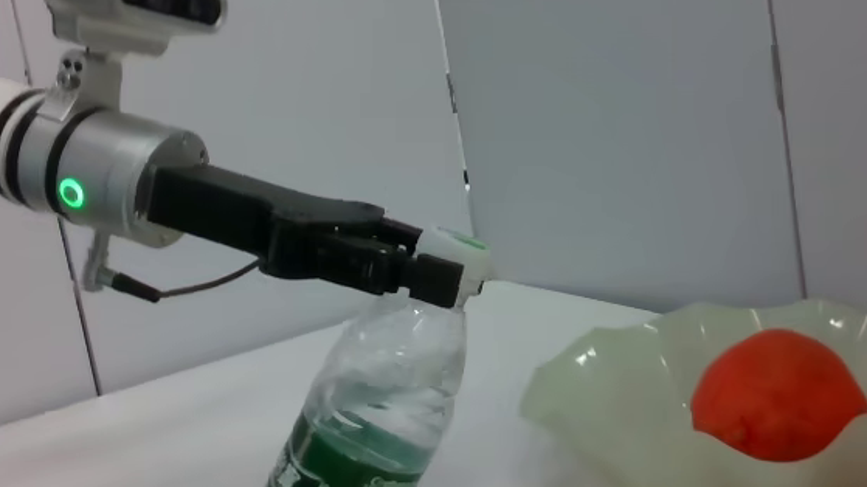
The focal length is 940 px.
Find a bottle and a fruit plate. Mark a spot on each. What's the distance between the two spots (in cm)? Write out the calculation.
Bottle: pixel (374, 419), depth ~ 36.8 cm
Fruit plate: pixel (613, 397), depth ~ 55.6 cm
Offset in the image plane ~ 13.0 cm
Depth offset = 55.6 - 36.8 = 18.8 cm
Straight-line distance = sqrt(offset in the image plane**2 + depth offset**2) = sqrt(13.0**2 + 18.8**2) = 22.9 cm
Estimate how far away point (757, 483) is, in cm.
40.2
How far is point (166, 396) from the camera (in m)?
0.791
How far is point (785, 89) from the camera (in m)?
0.669
